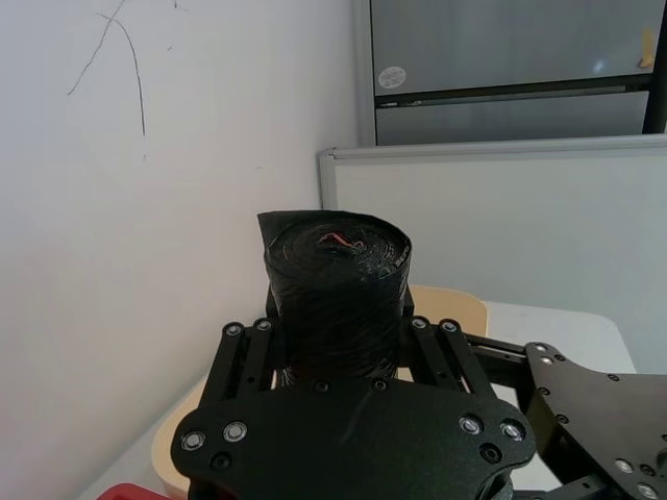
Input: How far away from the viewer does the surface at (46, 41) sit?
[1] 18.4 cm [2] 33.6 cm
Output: 2
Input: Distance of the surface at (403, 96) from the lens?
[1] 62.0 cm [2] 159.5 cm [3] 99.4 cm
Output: 3
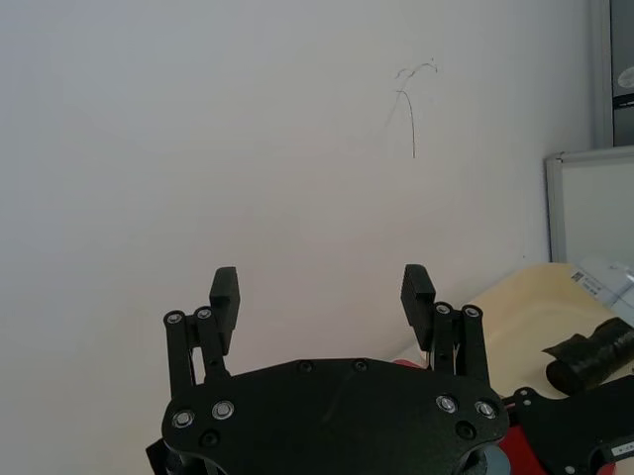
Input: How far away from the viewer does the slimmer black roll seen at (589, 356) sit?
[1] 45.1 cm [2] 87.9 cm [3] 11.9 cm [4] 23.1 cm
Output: 1
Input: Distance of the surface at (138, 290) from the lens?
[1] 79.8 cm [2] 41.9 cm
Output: 2
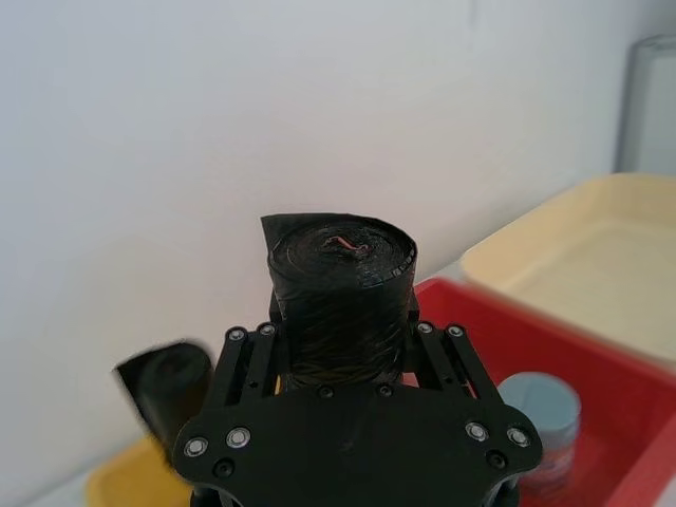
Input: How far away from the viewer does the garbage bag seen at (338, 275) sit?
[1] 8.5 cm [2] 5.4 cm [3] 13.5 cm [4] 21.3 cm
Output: 3
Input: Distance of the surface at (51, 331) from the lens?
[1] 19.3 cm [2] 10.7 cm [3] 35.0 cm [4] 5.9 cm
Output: 3
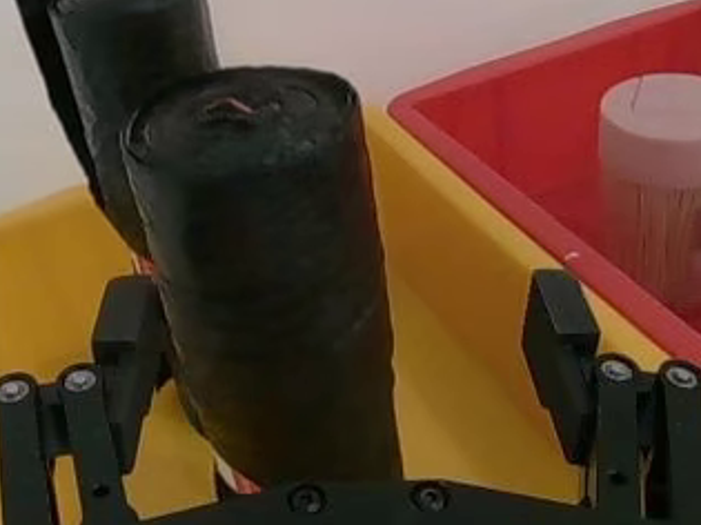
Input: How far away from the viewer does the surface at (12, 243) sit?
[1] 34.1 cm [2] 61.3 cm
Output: 1
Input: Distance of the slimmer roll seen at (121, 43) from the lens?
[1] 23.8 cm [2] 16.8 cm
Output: 1
